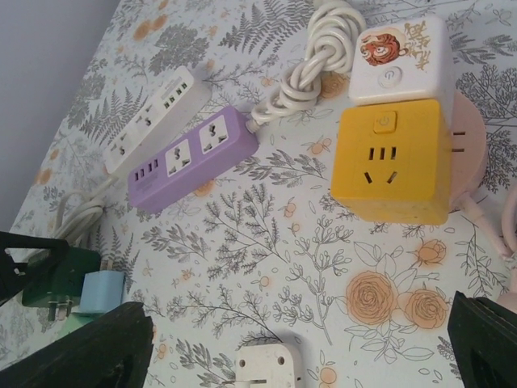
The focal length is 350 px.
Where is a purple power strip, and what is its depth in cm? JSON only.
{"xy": [209, 149], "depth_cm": 35.9}
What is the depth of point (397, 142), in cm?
19.2
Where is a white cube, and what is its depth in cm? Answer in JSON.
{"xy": [402, 72], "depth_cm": 20.6}
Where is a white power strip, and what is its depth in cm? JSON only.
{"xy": [171, 107], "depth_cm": 40.7}
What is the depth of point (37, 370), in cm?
6.0
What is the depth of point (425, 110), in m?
0.190
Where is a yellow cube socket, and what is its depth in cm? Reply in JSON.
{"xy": [393, 159], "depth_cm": 19.4}
